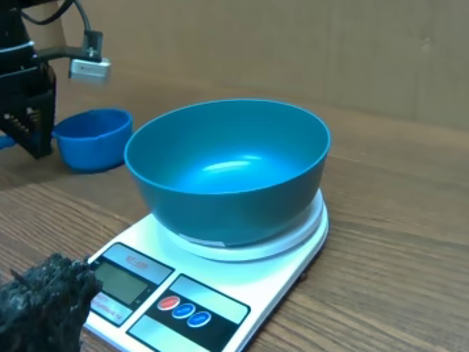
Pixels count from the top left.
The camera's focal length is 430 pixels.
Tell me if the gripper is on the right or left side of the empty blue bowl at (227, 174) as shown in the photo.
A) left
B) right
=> B)
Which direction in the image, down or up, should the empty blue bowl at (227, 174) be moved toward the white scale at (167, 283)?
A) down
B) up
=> A)
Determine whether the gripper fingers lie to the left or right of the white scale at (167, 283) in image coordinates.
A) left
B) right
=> B)
